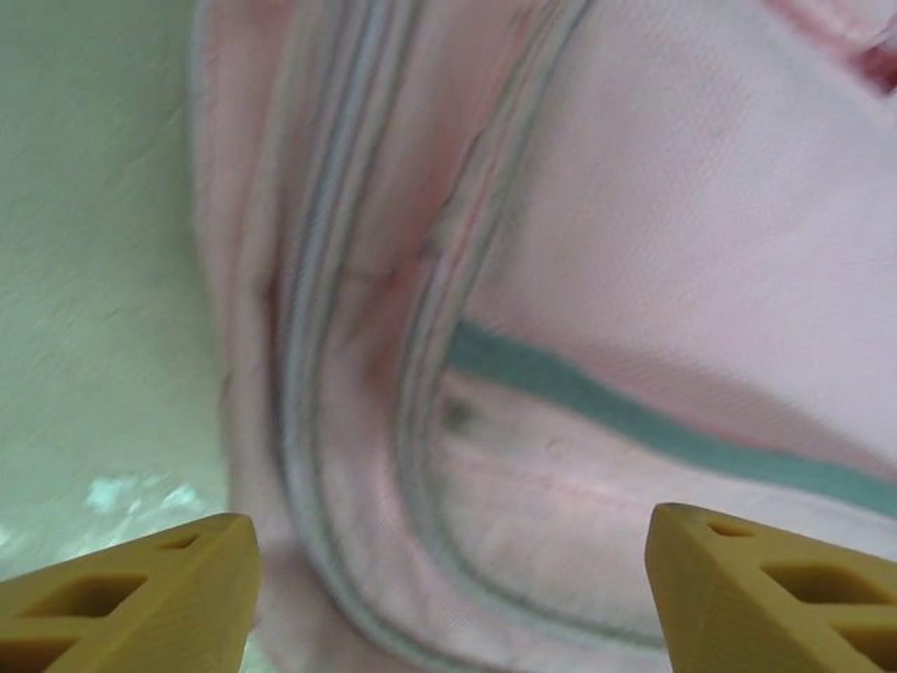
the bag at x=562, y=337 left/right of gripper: right
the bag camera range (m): 0.164
